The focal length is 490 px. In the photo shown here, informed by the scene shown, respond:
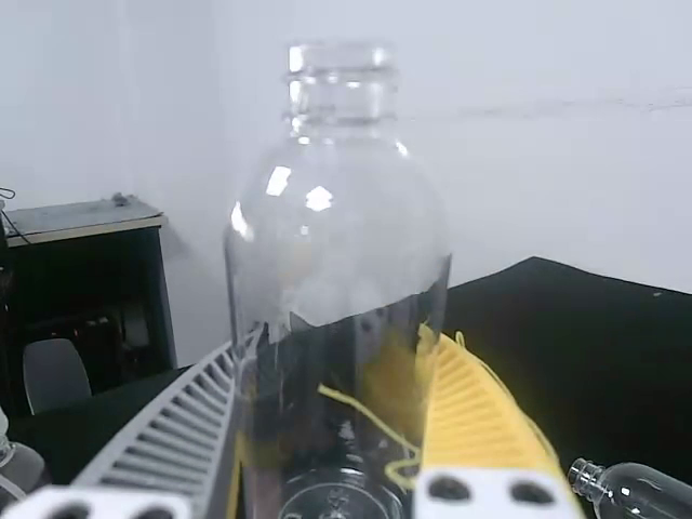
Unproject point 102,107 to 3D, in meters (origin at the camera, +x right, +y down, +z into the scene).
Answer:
(-0.542, -0.341, 1.159)

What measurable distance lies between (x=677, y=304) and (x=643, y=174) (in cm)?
9.9

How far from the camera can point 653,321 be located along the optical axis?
36.9 cm

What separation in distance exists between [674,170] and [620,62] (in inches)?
3.55

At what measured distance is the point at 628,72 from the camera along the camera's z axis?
0.368 meters

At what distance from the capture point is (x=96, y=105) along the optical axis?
1161mm

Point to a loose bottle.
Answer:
[637,494]

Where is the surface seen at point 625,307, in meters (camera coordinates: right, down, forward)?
(0.227, 0.042, 0.384)

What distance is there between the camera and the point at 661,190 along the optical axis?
369 mm

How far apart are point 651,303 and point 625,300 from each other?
0.018 meters

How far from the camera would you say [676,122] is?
35.2cm

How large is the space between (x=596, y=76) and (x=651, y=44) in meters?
0.041

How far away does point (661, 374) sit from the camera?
14.25 inches

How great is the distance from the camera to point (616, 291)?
39.0cm

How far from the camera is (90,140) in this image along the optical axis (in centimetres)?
117.9
